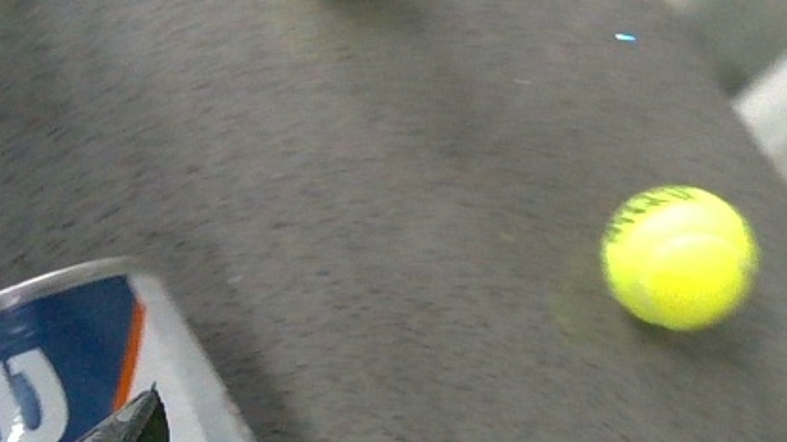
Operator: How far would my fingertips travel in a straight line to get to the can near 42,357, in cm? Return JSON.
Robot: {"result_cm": 17.8}
